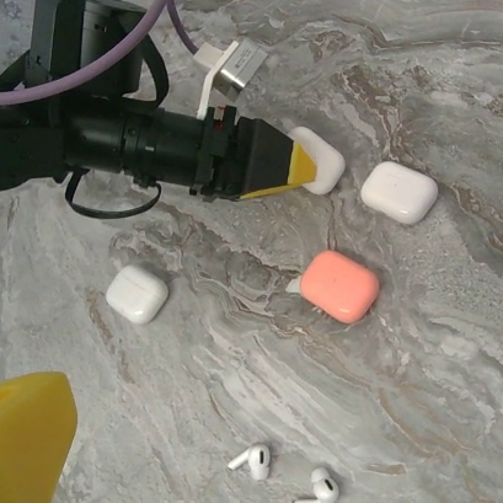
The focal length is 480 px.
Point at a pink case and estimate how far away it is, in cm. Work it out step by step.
Location: (340, 285)
Endpoints: (308, 265), (371, 306)
Size in pixels = √((371 − 308)² + (306 − 265)²) = 75 px
True size ≈ 5.9 cm
Depth = focal length × true size ÷ size in pixels = 480 × 5.9 ÷ 75 = 37.8 cm
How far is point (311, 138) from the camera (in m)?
0.425
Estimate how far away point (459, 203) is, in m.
0.384
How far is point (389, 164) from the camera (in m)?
0.406
